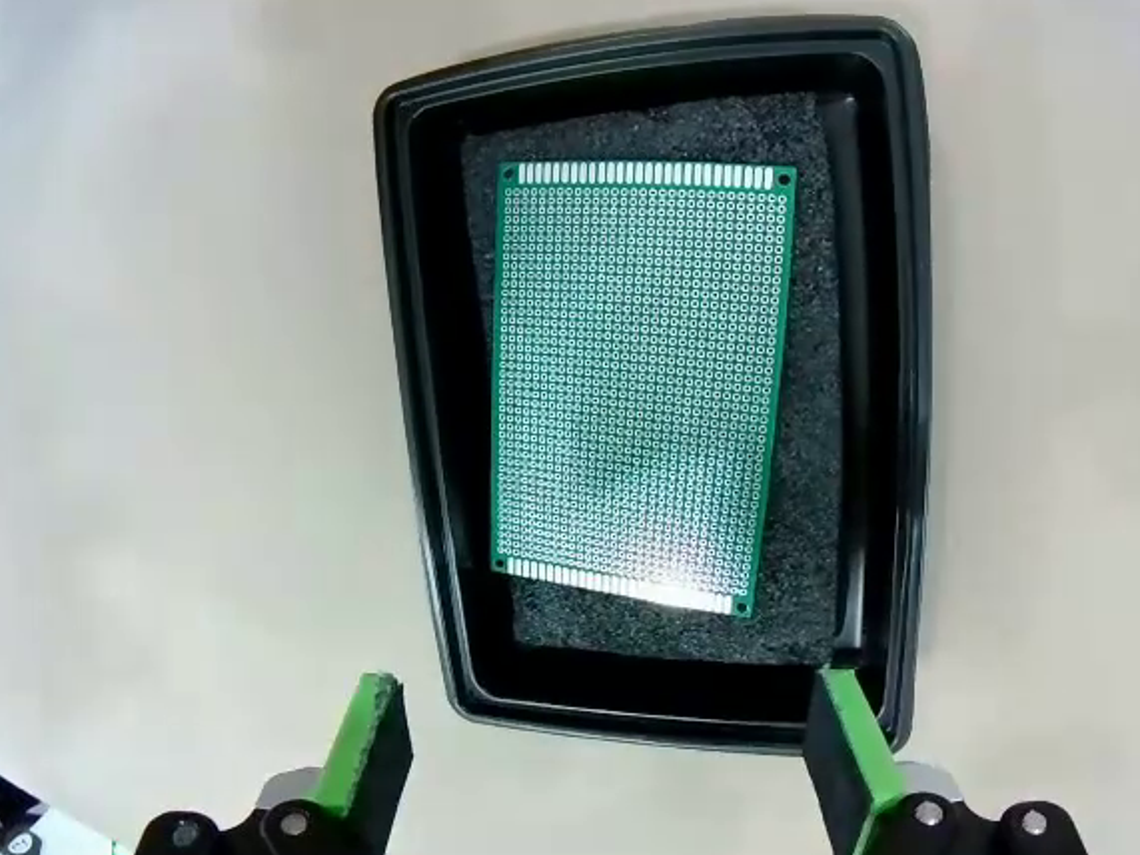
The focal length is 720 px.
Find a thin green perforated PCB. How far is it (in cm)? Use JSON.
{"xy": [643, 270], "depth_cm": 18.3}
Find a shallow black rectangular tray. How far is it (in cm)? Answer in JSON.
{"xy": [855, 60], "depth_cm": 14.0}
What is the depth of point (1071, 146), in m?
0.146
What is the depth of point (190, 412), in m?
0.259
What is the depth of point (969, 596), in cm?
18.8
